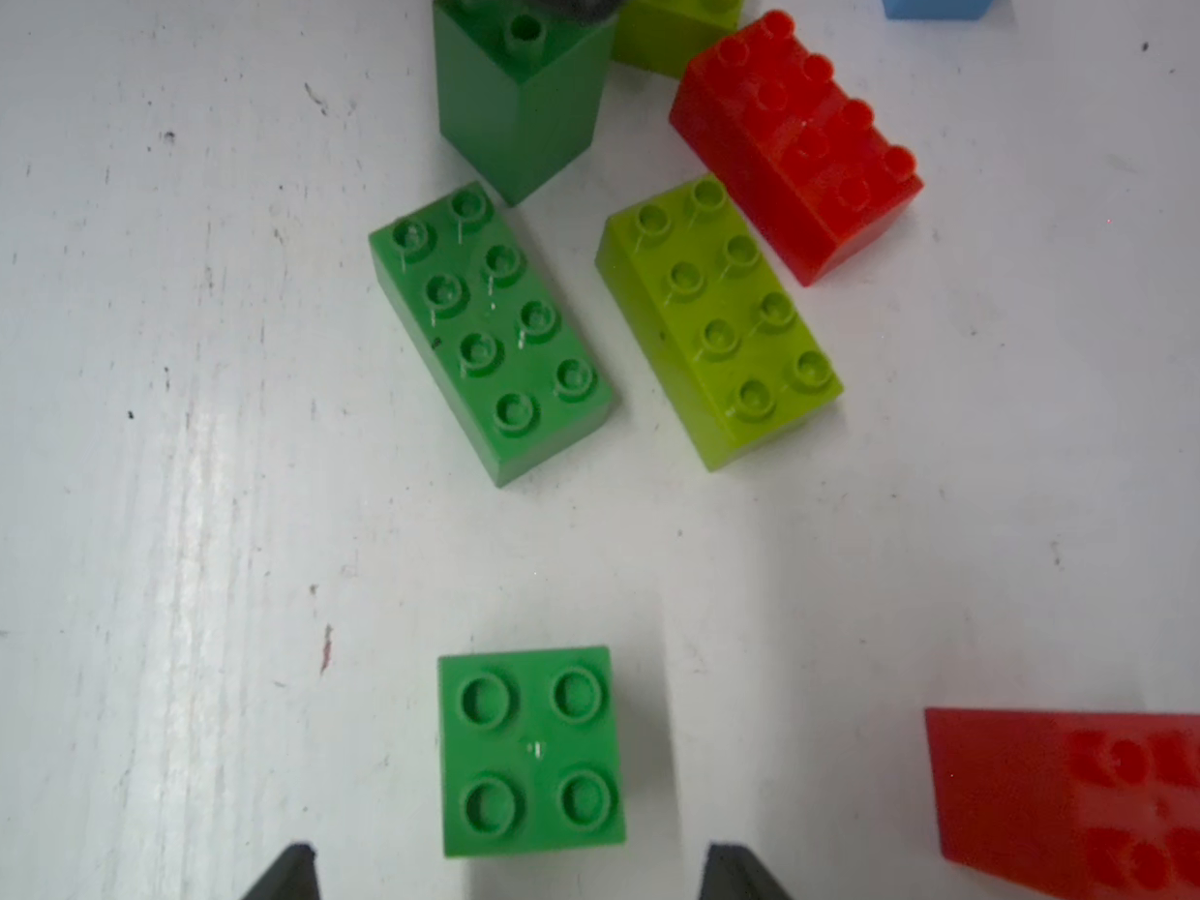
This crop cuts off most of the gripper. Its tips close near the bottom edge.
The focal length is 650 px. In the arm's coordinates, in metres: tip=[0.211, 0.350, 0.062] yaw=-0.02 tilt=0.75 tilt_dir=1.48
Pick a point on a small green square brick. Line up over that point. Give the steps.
Small green square brick: pixel (531, 752)
Going straight down, the gripper lands at: (502, 862)
Gap right in the picture ≈ 0.005 m
Gap up in the picture ≈ 0.017 m
Picture right, in the arm's axes = (cos(yaw), sin(yaw)) = (cos(-0.02), sin(-0.02)) = (1.000, -0.020)
Picture up, in the arm's axes = (-sin(yaw), cos(yaw)) = (0.020, 1.000)
Move = gap right × picture right + gap up × picture up = 0.005 × (1.000, -0.020) + 0.017 × (0.020, 1.000) = (0.005, 0.017) m
New position = tip + move = (0.211, 0.350) + (0.005, 0.017) = (0.216, 0.367) m
Length of the move = √(0.005² + 0.017²) = 0.018 m
Already lined up (within 0.02 m)? 0.018 < 0.02, so yes
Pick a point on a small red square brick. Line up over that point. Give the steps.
Small red square brick: pixel (1092, 806)
Going straight down, the gripper lands at: (502, 862)
Gap right in the picture ≈ 0.110 m
Gap up in the picture ≈ 0.008 m
Picture right, in the arm's axes = (cos(yaw), sin(yaw)) = (cos(-0.02), sin(-0.02)) = (1.000, -0.020)
Picture up, in the arm's axes = (-sin(yaw), cos(yaw)) = (0.020, 1.000)
Move = gap right × picture right + gap up × picture up = 0.110 × (1.000, -0.020) + 0.008 × (0.020, 1.000) = (0.110, 0.006) m
New position = tip + move = (0.211, 0.350) + (0.110, 0.006) = (0.321, 0.356) m
Length of the move = √(0.110² + 0.006²) = 0.110 m
Already lined up (within 0.02 m)? 0.110 ≥ 0.02, so no
